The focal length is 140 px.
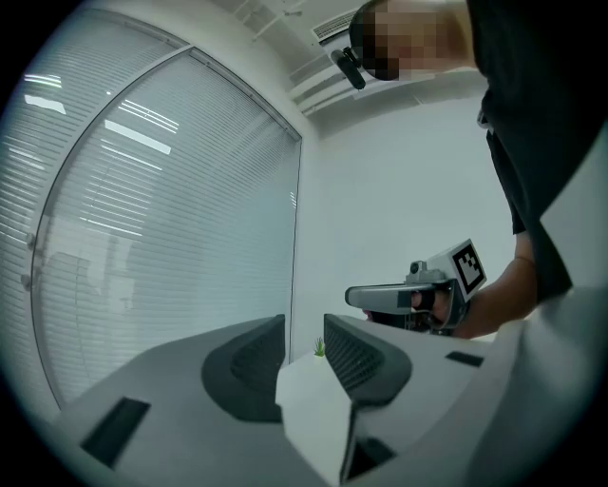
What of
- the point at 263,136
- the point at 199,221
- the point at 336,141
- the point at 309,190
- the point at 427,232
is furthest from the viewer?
the point at 336,141

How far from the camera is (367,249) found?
32.95 inches

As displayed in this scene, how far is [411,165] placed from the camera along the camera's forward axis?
0.759 m

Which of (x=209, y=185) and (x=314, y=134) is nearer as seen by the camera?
(x=209, y=185)

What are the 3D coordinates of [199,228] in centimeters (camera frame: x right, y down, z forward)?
(-38.3, -5.2, 45.7)

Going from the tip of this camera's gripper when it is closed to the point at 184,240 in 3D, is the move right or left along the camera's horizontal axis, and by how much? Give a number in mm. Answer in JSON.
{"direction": "left", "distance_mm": 419}

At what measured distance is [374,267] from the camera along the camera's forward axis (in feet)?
2.583

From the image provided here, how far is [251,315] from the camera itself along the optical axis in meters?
0.587

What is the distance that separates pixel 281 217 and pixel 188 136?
60.2 cm

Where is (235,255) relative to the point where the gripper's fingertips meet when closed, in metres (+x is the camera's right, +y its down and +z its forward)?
(-0.299, -0.001, 0.457)

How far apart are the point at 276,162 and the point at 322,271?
780 mm

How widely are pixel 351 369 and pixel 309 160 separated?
4.176ft

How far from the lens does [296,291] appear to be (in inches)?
33.41

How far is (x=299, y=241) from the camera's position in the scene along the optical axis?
0.882m

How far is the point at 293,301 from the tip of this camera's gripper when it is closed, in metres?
0.751

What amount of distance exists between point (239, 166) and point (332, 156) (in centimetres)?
89.0

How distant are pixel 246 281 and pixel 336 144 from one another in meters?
1.360

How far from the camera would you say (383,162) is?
883mm

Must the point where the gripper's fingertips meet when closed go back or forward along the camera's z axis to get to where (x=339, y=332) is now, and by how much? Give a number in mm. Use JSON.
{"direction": "back", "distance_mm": 21}

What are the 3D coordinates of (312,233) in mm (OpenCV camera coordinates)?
(56, -69, 1043)

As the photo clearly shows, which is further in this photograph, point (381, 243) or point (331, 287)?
point (331, 287)

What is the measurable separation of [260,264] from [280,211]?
329 mm

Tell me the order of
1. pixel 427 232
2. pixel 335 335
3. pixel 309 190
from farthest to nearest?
pixel 309 190
pixel 427 232
pixel 335 335

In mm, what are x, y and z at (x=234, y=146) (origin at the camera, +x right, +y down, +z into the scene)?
(-347, -479, 588)

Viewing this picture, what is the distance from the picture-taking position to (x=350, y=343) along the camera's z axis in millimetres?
76

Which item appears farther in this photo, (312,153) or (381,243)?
(312,153)

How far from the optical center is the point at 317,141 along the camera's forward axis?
129.4 cm
